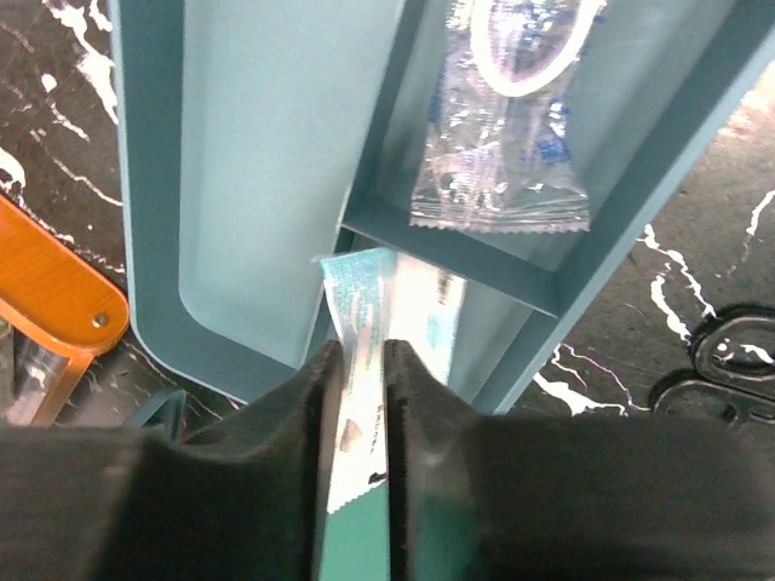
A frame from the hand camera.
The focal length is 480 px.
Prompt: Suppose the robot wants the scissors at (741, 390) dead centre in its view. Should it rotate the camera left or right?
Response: right

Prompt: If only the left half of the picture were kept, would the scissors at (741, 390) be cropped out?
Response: yes

